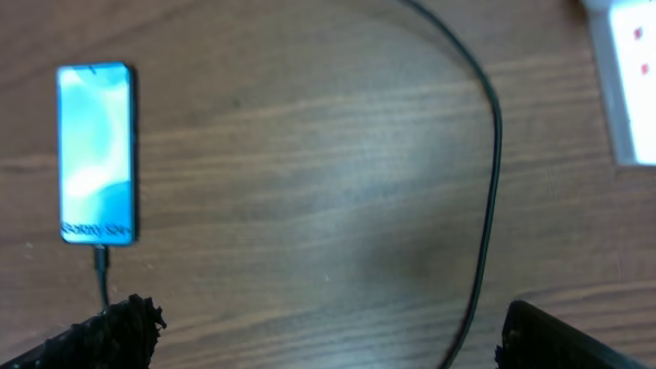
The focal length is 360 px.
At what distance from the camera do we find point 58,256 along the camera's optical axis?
0.333 metres

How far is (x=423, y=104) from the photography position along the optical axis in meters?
0.267

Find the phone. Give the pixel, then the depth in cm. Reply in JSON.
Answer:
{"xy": [96, 154], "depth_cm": 31.4}

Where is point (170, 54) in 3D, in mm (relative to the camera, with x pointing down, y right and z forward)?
(-112, -135, 307)

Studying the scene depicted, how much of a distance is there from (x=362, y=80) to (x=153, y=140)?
186 mm

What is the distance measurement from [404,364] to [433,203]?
0.126 m

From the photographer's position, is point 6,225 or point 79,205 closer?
point 79,205

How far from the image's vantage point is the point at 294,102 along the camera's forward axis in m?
0.286

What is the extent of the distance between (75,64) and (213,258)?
0.219m

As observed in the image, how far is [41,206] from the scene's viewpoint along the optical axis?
0.336 meters

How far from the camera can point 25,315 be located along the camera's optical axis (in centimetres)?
34.1

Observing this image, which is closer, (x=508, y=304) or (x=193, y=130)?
(x=508, y=304)

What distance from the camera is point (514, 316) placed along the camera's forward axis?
9.0 centimetres

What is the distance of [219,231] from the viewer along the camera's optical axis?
30.0 centimetres

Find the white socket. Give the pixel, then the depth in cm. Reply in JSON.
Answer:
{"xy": [643, 78], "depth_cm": 21.6}

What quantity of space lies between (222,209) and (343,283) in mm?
117

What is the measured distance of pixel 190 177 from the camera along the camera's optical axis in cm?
30.5

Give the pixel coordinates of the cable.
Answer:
[496, 155]

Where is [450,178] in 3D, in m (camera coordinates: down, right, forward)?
(-0.004, 0.091, 0.264)

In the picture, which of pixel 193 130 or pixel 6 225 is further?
pixel 6 225
